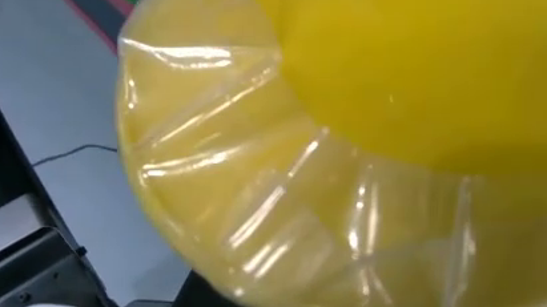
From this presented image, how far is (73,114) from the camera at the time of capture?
161.7 cm

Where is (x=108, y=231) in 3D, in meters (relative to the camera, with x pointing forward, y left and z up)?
(1.400, 0.504, -0.245)

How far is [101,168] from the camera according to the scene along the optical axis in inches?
59.43

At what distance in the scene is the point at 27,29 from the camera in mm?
1877

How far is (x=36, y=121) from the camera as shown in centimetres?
164.2

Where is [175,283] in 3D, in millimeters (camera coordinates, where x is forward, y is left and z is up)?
(1291, 281, -380)

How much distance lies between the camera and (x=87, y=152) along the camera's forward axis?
154.8 cm

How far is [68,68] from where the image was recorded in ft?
5.665

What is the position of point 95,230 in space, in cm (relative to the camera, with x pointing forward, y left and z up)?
(141.2, 54.8, -24.2)

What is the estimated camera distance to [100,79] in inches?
65.60

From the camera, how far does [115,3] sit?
3.754 ft

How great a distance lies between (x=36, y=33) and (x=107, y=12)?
0.382 metres

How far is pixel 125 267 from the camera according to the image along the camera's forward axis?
1.338 m
